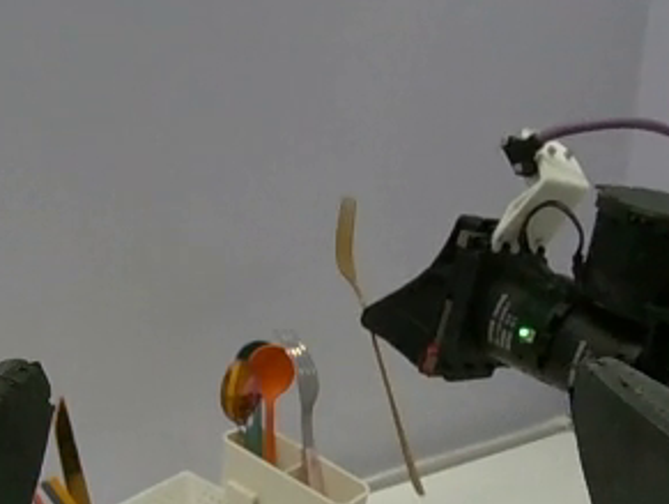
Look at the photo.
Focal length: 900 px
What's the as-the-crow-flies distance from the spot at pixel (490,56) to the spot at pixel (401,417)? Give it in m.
0.384 meters.
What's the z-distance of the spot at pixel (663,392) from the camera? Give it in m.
0.121 meters.
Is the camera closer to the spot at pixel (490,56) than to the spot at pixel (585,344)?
No.
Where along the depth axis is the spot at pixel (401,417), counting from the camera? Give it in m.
0.958 meters.
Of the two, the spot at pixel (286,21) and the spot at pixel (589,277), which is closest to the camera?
The spot at pixel (589,277).
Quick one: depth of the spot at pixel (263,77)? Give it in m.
0.750 meters.
